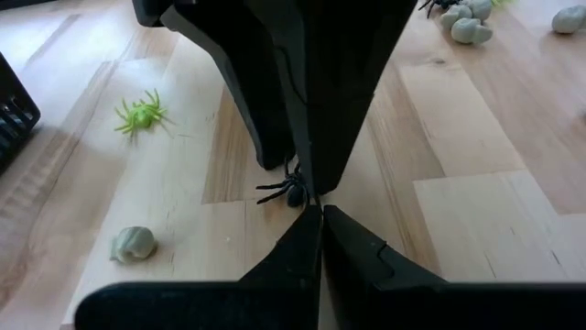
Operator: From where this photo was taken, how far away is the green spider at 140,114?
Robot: 165 millimetres
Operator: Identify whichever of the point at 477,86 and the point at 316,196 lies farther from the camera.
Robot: the point at 477,86
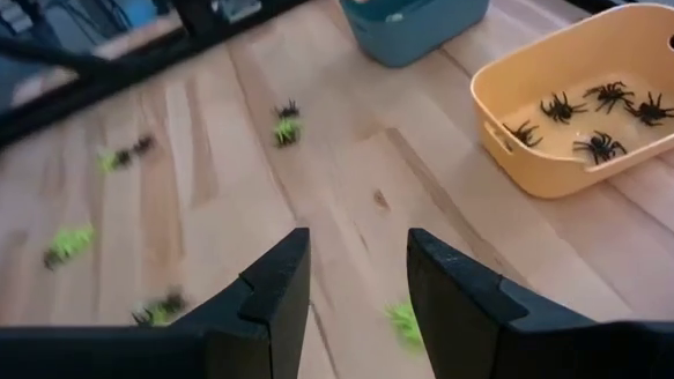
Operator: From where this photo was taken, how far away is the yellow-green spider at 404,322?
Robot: 245 millimetres
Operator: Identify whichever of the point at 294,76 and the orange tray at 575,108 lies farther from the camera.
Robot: the point at 294,76
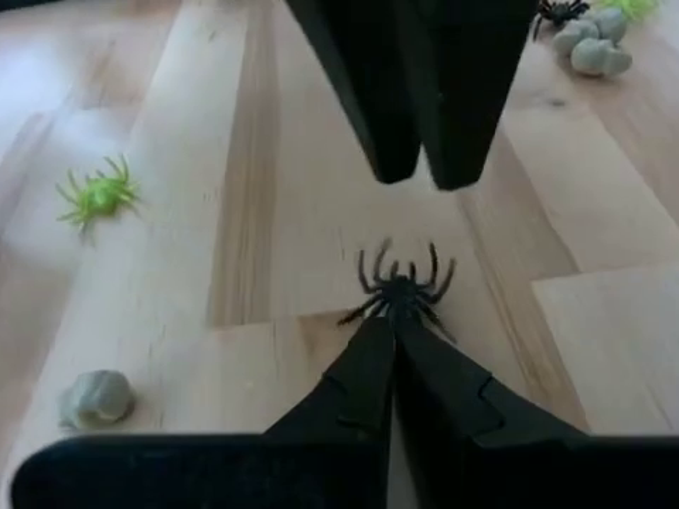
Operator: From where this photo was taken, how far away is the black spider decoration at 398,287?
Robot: 122 millimetres
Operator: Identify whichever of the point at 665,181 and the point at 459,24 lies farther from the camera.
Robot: the point at 665,181
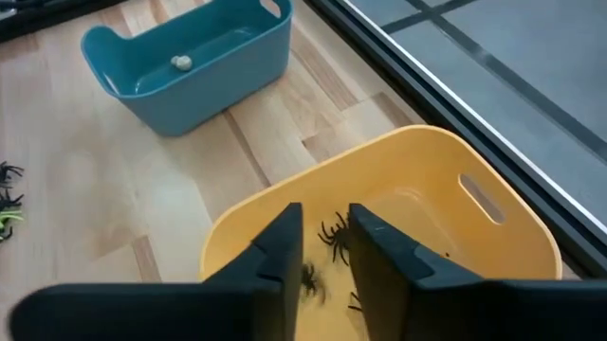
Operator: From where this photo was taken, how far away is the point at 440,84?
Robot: 257 millimetres
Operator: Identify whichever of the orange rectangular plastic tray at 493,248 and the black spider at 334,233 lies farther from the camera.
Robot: the black spider
